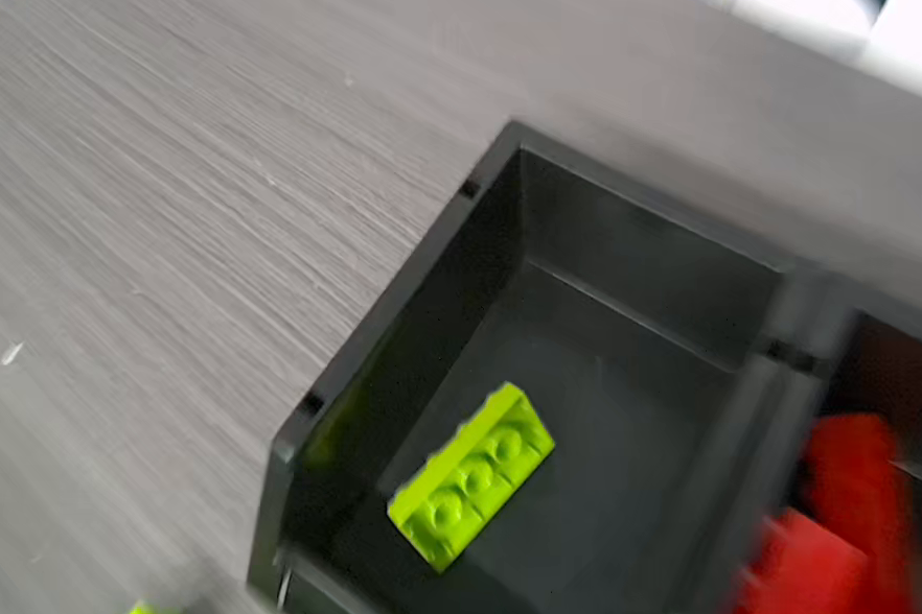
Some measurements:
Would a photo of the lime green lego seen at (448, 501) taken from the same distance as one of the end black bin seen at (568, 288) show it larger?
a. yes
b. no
b
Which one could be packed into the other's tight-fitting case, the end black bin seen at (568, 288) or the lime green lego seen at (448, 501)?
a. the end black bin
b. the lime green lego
b
